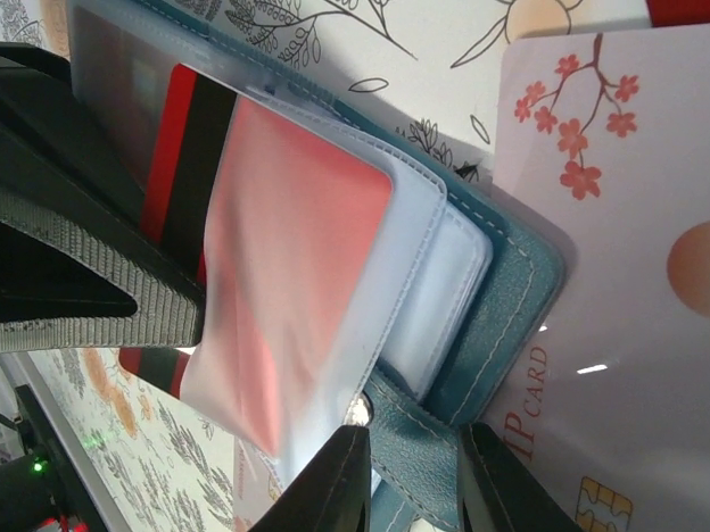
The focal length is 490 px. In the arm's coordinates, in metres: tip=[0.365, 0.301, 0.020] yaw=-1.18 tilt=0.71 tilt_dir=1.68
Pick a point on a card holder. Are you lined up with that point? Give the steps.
Card holder: pixel (506, 284)
Where the gripper would land if lowered straight down: (434, 440)
Error right in the picture ~ 0.014 m
Error up in the picture ~ 0.034 m
Picture right, in the arm's axes = (cos(yaw), sin(yaw)) = (cos(-1.18), sin(-1.18)) = (0.381, -0.925)
Picture up, in the arm's axes = (-sin(yaw), cos(yaw)) = (0.925, 0.381)
Move = error right * picture right + error up * picture up = 0.014 * (0.381, -0.925) + 0.034 * (0.925, 0.381) = (0.037, 0.000) m
Goal = tip + move = (0.365, 0.301) + (0.037, 0.000) = (0.402, 0.301) m
Length of the move = sqrt(0.037**2 + 0.000**2) = 0.037 m
Lined up (within 0.02 m)? 0.037 >= 0.02, so no
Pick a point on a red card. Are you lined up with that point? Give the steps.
Red card: pixel (182, 171)
Where the gripper would land if lowered straight down: (434, 440)
Error right in the picture ~ -0.058 m
Error up in the picture ~ 0.053 m
Picture right, in the arm's axes = (cos(yaw), sin(yaw)) = (cos(-1.18), sin(-1.18)) = (0.381, -0.925)
Picture up, in the arm's axes = (-sin(yaw), cos(yaw)) = (0.925, 0.381)
Move = error right * picture right + error up * picture up = -0.058 * (0.381, -0.925) + 0.053 * (0.925, 0.381) = (0.027, 0.074) m
Goal = tip + move = (0.365, 0.301) + (0.027, 0.074) = (0.392, 0.375) m
Length of the move = sqrt(0.027**2 + 0.074**2) = 0.079 m
Lined up (within 0.02 m)? 0.079 >= 0.02, so no
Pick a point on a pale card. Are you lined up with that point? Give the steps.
Pale card: pixel (700, 284)
Where the gripper would land if lowered straight down: (434, 440)
Error right in the picture ~ 0.042 m
Error up in the picture ~ 0.039 m
Picture right, in the arm's axes = (cos(yaw), sin(yaw)) = (cos(-1.18), sin(-1.18)) = (0.381, -0.925)
Picture up, in the arm's axes = (-sin(yaw), cos(yaw)) = (0.925, 0.381)
Move = error right * picture right + error up * picture up = 0.042 * (0.381, -0.925) + 0.039 * (0.925, 0.381) = (0.052, -0.024) m
Goal = tip + move = (0.365, 0.301) + (0.052, -0.024) = (0.417, 0.277) m
Length of the move = sqrt(0.052**2 + (-0.024)**2) = 0.057 m
Lined up (within 0.02 m)? 0.057 >= 0.02, so no
